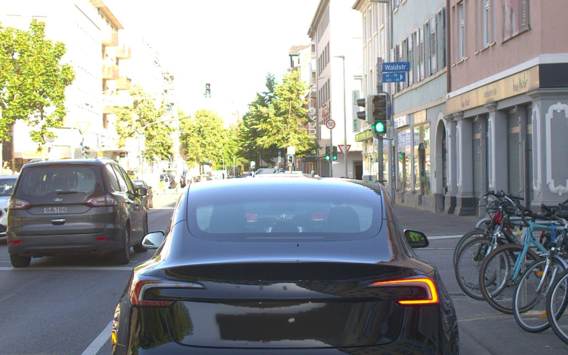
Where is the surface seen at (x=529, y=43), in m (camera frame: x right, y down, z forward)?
(6.04, -3.29, 29.02)

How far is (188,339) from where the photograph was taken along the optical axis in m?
5.57

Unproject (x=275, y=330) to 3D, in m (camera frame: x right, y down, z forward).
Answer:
(-0.04, 0.72, 5.55)

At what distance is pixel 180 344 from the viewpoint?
17.9 ft

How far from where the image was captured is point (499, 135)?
32.1 metres

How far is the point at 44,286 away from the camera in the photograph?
15.6 m

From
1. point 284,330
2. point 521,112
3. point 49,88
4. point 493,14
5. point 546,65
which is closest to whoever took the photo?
point 284,330

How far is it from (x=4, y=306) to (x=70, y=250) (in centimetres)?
424

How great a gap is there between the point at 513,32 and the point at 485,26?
4.09 metres

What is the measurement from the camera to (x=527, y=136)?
104ft

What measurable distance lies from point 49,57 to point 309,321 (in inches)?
1574

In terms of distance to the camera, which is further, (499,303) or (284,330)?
(499,303)

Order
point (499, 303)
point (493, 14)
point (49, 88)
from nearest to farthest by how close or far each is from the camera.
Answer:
point (499, 303) → point (493, 14) → point (49, 88)

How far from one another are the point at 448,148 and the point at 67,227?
2643 cm

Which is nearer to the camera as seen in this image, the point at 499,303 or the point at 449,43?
the point at 499,303

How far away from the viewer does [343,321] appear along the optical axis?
18.4ft

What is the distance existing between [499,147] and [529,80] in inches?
151

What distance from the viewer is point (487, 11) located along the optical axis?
3448 cm

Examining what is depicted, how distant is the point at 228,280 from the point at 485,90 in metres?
29.4

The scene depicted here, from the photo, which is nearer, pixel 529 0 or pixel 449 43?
pixel 529 0

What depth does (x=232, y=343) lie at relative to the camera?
5.55m

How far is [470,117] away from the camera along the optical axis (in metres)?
36.8

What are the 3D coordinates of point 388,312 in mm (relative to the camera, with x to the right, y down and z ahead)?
(491, 631, 5543)
